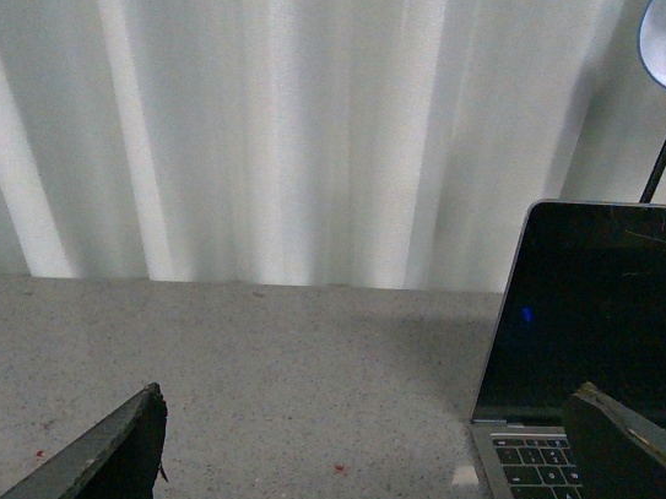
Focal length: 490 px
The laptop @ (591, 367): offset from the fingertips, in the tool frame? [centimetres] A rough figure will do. right: 21 cm; down: 18 cm; forward: 24 cm
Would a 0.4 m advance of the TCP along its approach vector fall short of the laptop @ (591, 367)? no
